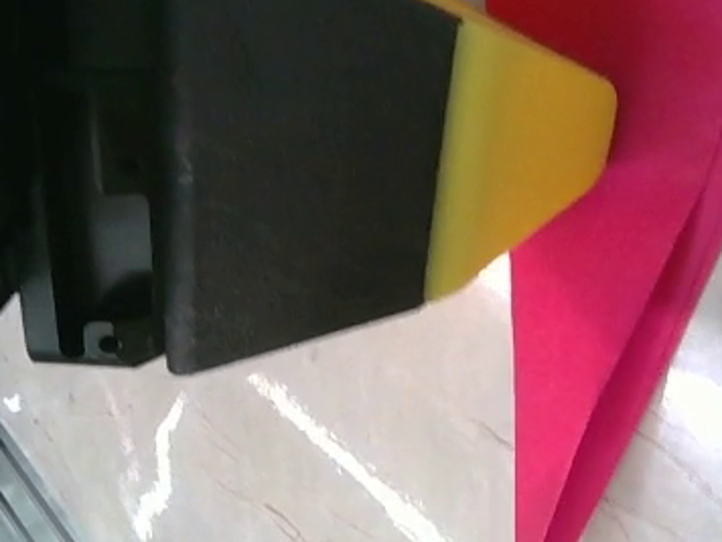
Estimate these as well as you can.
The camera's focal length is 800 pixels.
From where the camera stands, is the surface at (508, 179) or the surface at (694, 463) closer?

surface at (508, 179)

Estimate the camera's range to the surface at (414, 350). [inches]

6.3

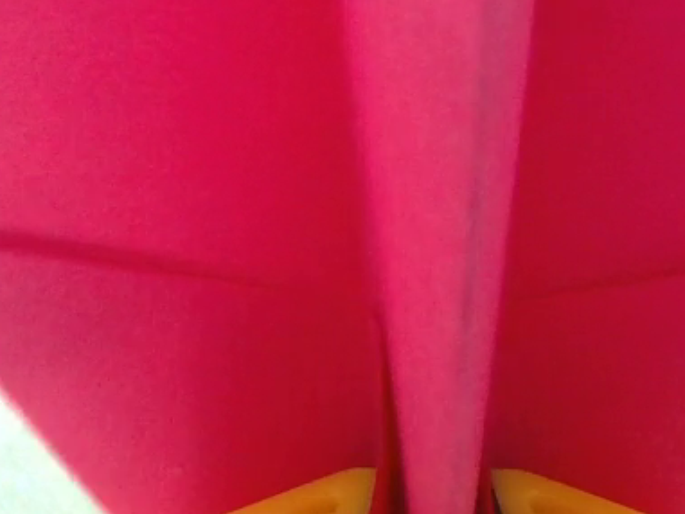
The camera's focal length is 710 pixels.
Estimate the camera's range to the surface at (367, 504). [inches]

3.2

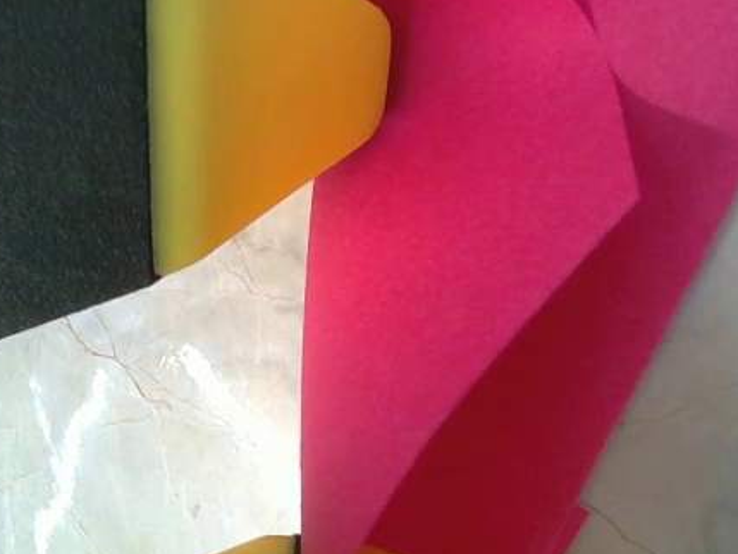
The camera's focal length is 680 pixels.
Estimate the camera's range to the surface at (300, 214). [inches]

4.2

